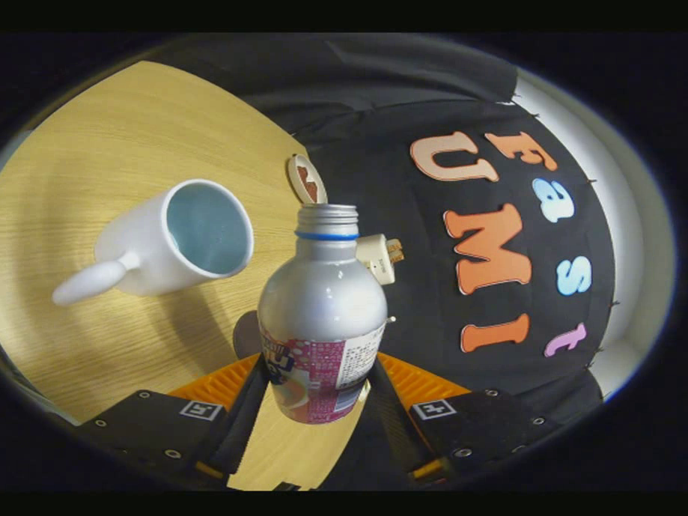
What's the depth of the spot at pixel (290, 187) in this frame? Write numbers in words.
Fifty-nine centimetres
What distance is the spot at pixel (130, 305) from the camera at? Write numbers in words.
Thirteen centimetres
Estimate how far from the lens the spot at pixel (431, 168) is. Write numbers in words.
Eighty-four centimetres
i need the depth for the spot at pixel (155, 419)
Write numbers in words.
Four centimetres
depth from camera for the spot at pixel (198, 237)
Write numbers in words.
Nineteen centimetres
